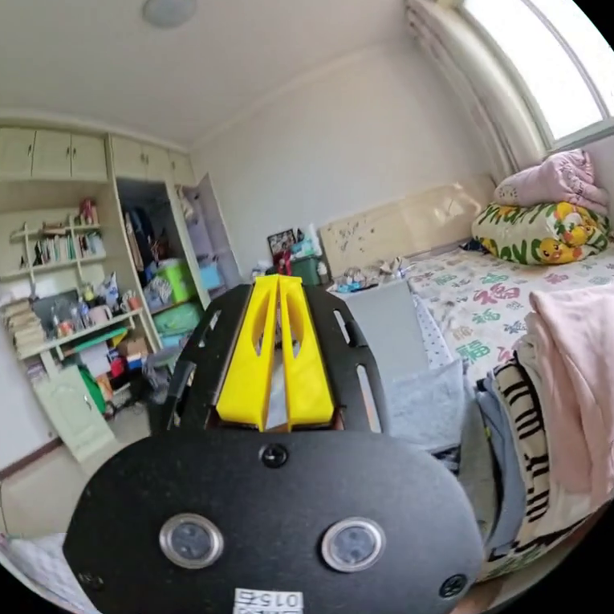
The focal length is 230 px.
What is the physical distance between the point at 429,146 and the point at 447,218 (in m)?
0.88

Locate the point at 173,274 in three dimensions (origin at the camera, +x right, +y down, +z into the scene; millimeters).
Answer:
(-1577, -366, 2356)

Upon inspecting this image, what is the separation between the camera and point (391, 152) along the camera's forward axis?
7.058 ft

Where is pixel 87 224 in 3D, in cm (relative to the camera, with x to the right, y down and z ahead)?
(-248.5, -87.8, 165.8)

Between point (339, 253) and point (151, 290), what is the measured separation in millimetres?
2194

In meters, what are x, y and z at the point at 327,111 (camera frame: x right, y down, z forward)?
(0.329, -2.396, 2.144)

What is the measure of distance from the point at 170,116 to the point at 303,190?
6.636ft

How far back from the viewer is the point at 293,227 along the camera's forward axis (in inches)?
105.13

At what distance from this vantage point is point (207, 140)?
8.388 feet

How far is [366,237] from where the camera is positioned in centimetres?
245.0

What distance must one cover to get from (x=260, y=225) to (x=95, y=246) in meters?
2.08

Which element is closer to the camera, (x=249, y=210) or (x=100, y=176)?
(x=100, y=176)

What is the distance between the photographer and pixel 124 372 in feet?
6.21

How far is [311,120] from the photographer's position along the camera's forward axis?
87.66 inches

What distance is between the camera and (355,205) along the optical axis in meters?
2.42

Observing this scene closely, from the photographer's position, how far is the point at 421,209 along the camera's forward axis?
2240 millimetres

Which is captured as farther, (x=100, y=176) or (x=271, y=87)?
(x=271, y=87)

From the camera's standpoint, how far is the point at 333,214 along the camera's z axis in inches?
98.78

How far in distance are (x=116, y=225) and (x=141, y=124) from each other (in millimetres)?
1394

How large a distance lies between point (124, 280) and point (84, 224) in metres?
0.88
